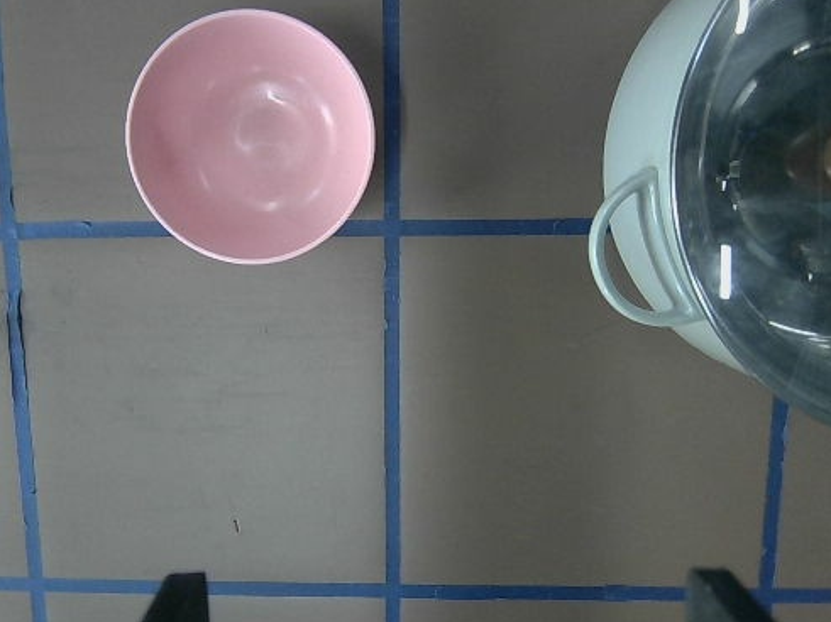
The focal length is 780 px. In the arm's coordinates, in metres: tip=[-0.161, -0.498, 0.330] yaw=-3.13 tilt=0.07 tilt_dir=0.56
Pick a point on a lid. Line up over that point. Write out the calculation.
Lid: at (796, 203)
Where the gripper would land: (432, 326)
Offset right in the picture ≈ 0.194 m
Offset up in the picture ≈ 0.074 m
Picture right, in the arm's axes = (cos(yaw), sin(yaw)) = (cos(-3.13), sin(-3.13)) = (-1.000, -0.012)
Picture up, in the arm's axes = (-sin(yaw), cos(yaw)) = (0.012, -1.000)
Move = offset right × picture right + offset up × picture up = 0.194 × (-1.000, -0.012) + 0.074 × (0.012, -1.000) = (-0.193, -0.076) m
Target = tip + move = (-0.161, -0.498) + (-0.193, -0.076) = (-0.354, -0.574) m
Distance to move = √((-0.193)² + (-0.076)²) = 0.207 m
Lined up before moving (within 0.02 m)? 0.207 ≥ 0.02, so no
